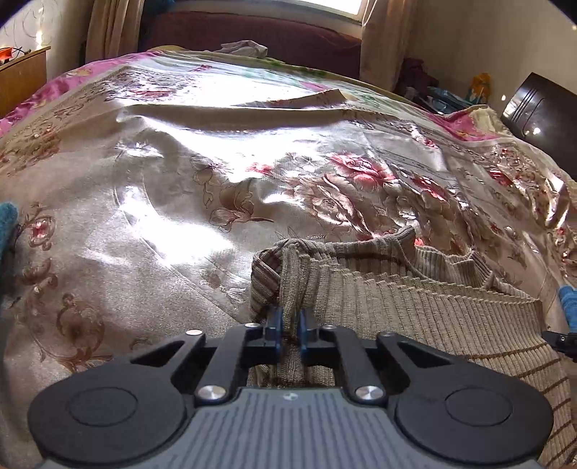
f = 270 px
(1) Tell me the distance between the camera and the spot at pixel <502, 288>. Answer in mm.
Solution: 259
(2) I'm trying to figure out if the spot at pixel <446, 118> or the spot at pixel <202, 243> is closer to the camera. Which?
Solution: spot at pixel <202, 243>
(3) I want to know how far the spot at pixel <274, 229> is from the camera. Answer in mm.
Solution: 244
(4) How far does the camera sit from the spot at pixel <411, 186> in mm?
Solution: 368
